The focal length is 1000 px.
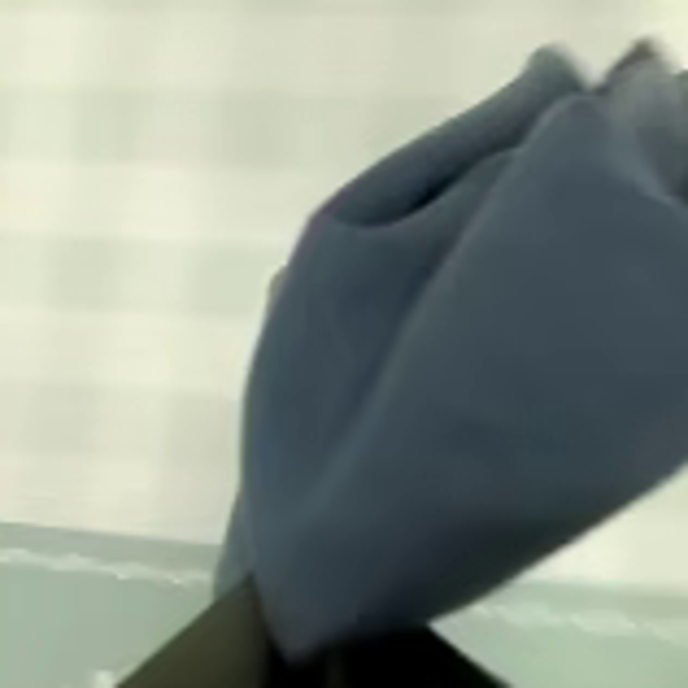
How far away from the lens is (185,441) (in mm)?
529

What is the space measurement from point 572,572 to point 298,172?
244mm

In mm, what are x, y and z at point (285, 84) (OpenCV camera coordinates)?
(-30, -133, 518)

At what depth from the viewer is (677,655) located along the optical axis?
483 mm

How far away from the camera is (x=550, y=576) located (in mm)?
493

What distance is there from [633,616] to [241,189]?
290mm

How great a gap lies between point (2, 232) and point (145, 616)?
0.23 metres

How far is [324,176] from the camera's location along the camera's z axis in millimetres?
514

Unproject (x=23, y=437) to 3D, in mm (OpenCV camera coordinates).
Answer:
(-178, 52, 545)

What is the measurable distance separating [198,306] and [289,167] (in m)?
0.09

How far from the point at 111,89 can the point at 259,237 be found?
11.6 centimetres

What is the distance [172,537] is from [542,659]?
20.1 centimetres

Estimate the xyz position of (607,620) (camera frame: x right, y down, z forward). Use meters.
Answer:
(0.128, 0.135, 0.488)

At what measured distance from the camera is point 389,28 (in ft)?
1.67

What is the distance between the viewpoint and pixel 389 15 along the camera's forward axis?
508 mm

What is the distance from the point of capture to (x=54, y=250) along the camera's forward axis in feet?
1.78

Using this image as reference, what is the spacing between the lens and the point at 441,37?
50.2cm

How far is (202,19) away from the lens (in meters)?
0.53
